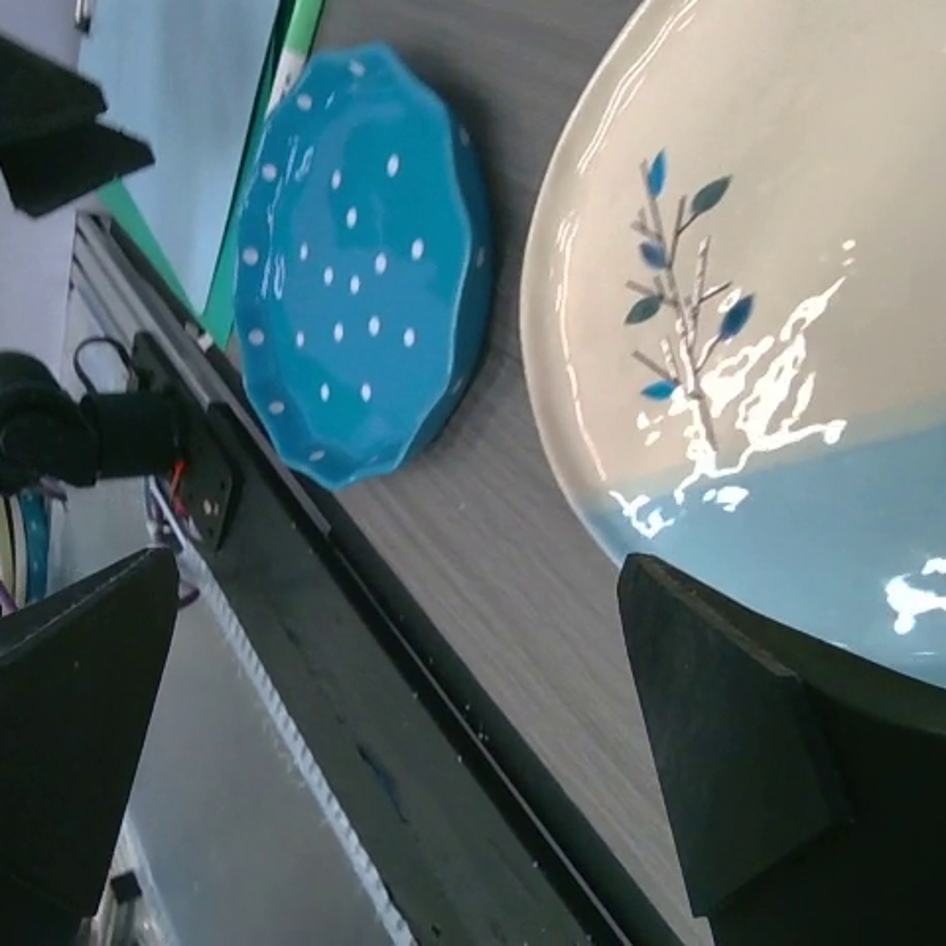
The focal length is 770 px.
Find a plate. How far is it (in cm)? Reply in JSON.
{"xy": [363, 267], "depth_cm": 35.6}
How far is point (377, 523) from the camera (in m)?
0.382
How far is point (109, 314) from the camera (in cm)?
67.9
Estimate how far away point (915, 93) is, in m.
0.180
